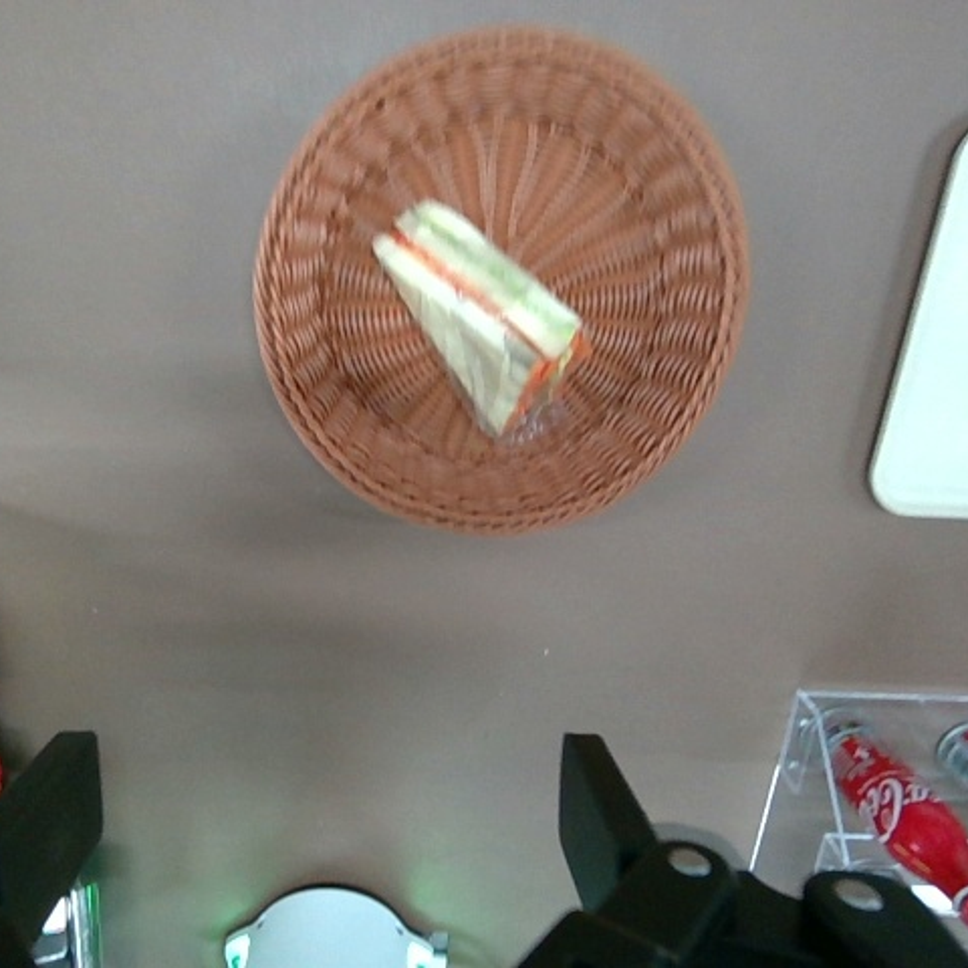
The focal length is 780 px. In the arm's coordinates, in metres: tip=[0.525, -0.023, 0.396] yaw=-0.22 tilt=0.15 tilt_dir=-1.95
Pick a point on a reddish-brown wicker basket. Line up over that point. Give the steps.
Reddish-brown wicker basket: at (547, 136)
Where the gripper would land: (386, 396)
Offset right in the image ≈ 0.100 m
Offset up in the image ≈ 0.160 m
Image right, in the arm's axes = (cos(yaw), sin(yaw)) = (cos(-0.22), sin(-0.22)) = (0.976, -0.218)
Image up, in the arm's axes = (-sin(yaw), cos(yaw)) = (0.218, 0.976)
Move = offset right * image right + offset up * image up = 0.100 * (0.976, -0.218) + 0.160 * (0.218, 0.976) = (0.132, 0.134) m
Target = tip + move = (0.525, -0.023) + (0.132, 0.134) = (0.657, 0.111) m
Length of the move = sqrt(0.132^2 + 0.134^2) = 0.188 m
Lined up already (within 0.02 m)? 0.188 >= 0.02, so no
